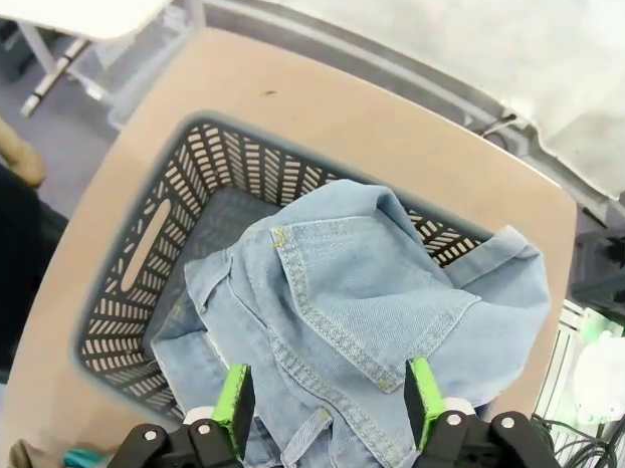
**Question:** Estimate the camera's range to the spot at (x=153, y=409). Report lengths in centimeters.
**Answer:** roughly 21.4 cm

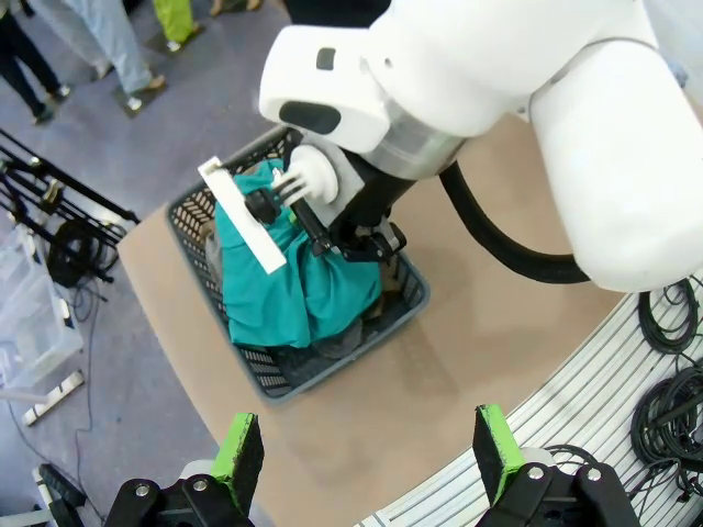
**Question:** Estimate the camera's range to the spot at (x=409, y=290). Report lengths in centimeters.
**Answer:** roughly 49.9 cm

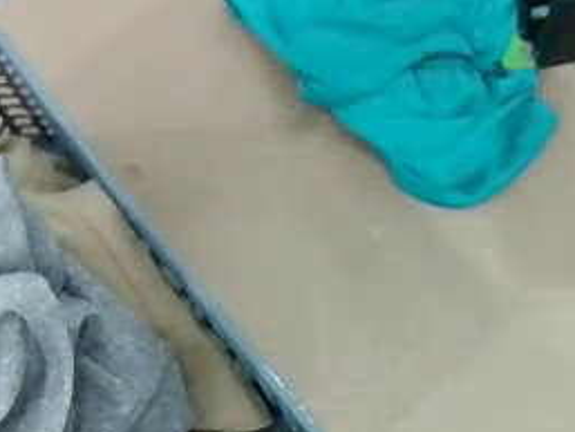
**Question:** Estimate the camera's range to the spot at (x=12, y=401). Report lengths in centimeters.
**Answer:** roughly 30.1 cm

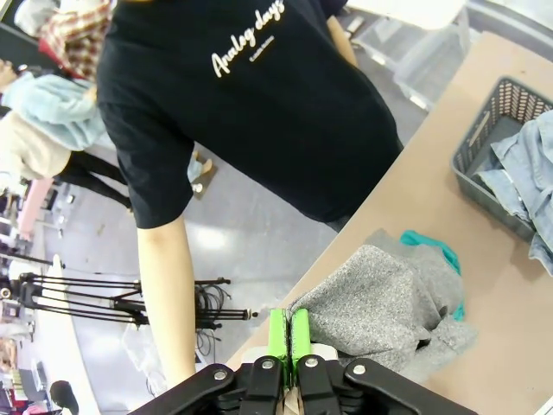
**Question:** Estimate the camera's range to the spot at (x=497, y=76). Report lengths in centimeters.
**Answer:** roughly 52.5 cm

